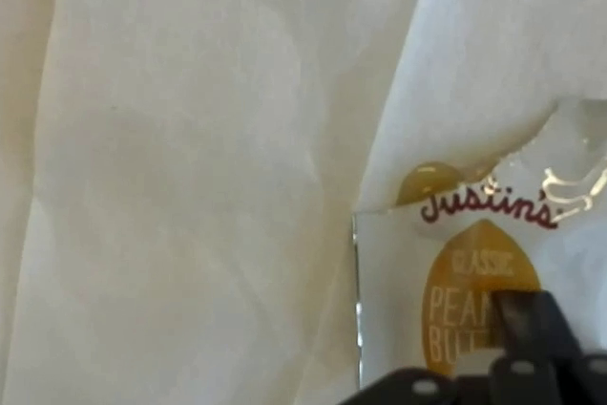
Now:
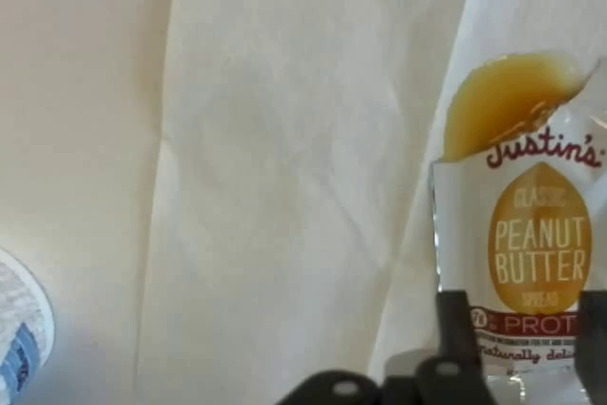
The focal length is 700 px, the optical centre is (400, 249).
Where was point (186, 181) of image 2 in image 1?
[60, 245]
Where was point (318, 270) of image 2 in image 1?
[215, 360]
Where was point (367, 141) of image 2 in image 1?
[278, 214]
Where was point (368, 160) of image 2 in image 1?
[279, 236]
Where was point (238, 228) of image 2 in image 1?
[121, 305]
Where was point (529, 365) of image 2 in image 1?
out of view
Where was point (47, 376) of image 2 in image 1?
out of view
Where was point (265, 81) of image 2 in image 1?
[159, 136]
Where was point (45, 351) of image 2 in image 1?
out of view
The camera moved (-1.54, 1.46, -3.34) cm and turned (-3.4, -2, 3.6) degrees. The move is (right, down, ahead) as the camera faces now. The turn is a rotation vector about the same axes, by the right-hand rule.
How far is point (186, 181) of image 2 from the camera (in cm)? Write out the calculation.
Match in image 1: (60, 245)
Lens distortion: small
Without the rotation = (60, 245) rotated by (3.4, 2, -3.6) degrees = (88, 224)
Parallax in x = 88 - 186 = -98 px
Pixels from centre = 88 - 400 = -312 px
Depth = (focal length · move right - pixels from centre · move ahead) / parallax = (700 · (-1.54) - (-312) · (-3.34)) / (-98) = (-1078 - 1042.08) / (-98) = -2120.08 / (-98) = 21.6 cm
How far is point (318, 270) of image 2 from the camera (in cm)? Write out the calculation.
Match in image 1: (215, 360)
Lens distortion: small
Without the rotation = (215, 360) rotated by (3.4, 2, -3.6) degrees = (248, 327)
Parallax in x = 248 - 318 = -70 px
Pixels from centre = 248 - 400 = -152 px
Depth = (focal length · move right - pixels from centre · move ahead) / parallax = (700 · (-1.54) - (-152) · (-3.34)) / (-70) = (-1078 - 507.68) / (-70) = -1585.68 / (-70) = 22.7 cm
